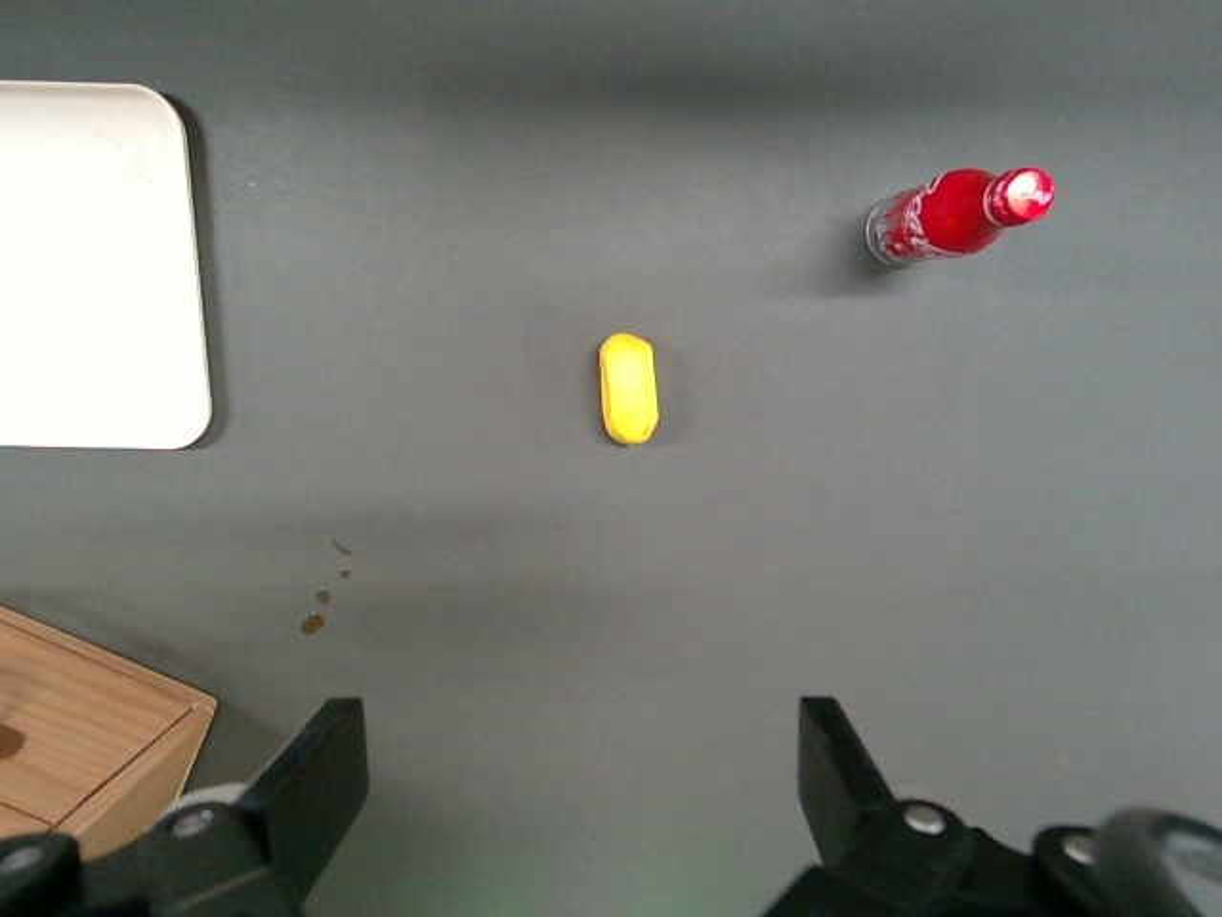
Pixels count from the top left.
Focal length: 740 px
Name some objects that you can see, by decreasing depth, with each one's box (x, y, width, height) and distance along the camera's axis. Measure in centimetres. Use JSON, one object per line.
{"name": "white tray", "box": [0, 82, 212, 367], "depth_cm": 56.6}
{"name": "yellow block", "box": [600, 332, 59, 113], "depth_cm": 52.9}
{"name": "wooden box", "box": [0, 606, 216, 252], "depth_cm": 52.8}
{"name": "red bottle", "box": [865, 168, 189, 98], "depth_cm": 41.8}

